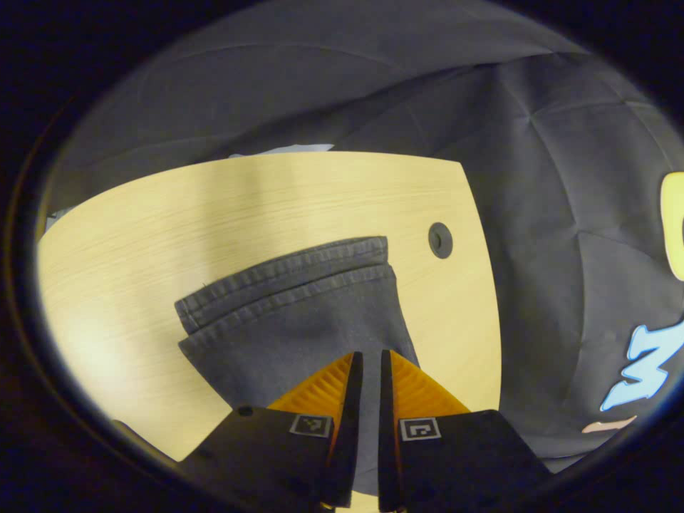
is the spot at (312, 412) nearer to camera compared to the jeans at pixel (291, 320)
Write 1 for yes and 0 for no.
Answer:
1
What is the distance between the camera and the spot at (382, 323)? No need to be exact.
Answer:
0.27 metres
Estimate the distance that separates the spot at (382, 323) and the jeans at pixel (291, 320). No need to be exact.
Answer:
0.12 metres
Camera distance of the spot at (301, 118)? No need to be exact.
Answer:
0.81 metres
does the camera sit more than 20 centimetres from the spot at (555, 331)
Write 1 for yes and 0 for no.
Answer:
1
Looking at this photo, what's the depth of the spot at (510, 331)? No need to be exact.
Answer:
0.54 metres
